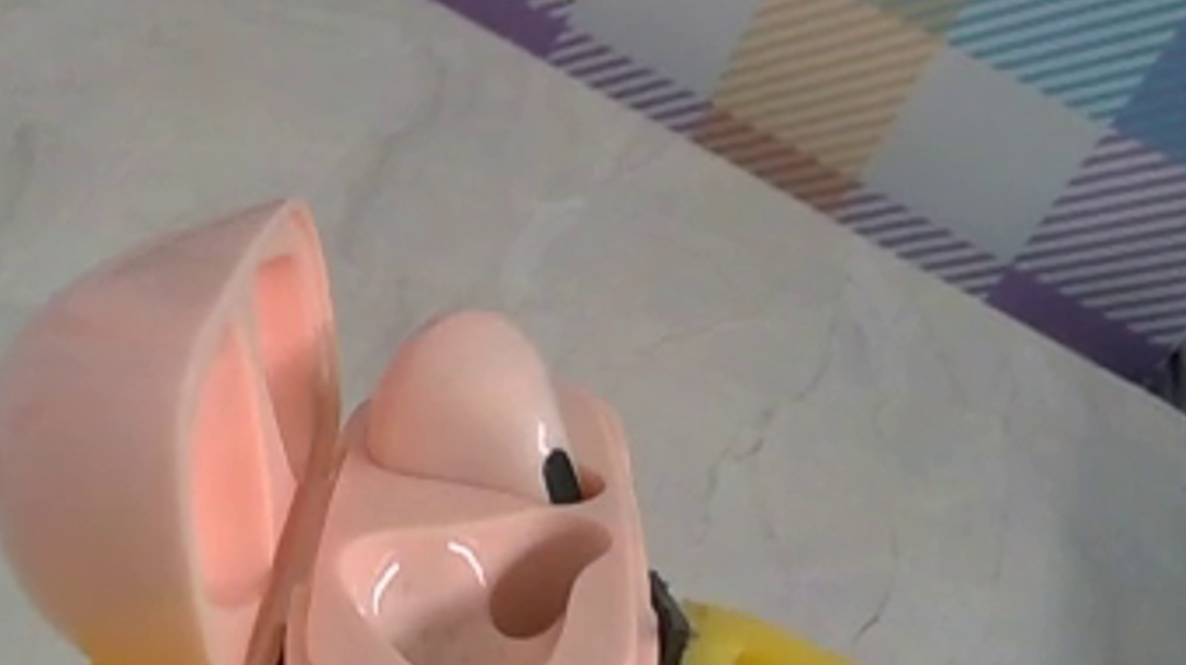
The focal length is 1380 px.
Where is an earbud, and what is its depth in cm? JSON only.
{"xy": [463, 414], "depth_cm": 8.8}
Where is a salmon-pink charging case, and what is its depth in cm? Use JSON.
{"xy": [190, 505], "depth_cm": 6.5}
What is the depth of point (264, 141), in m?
0.548
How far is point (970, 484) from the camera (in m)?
0.525
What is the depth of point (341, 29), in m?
0.639
